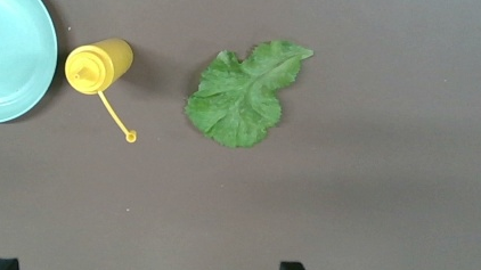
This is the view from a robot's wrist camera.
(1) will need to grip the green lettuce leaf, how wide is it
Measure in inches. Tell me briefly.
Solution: The real-world width of the green lettuce leaf is close to 3.9 inches.
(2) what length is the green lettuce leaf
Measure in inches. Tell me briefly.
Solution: Judging from the image, the green lettuce leaf is about 5.6 inches long.
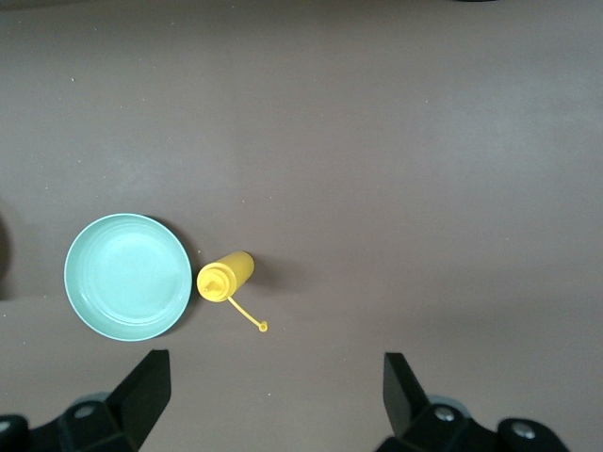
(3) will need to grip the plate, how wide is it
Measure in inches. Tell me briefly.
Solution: The real-world width of the plate is close to 7.8 inches.
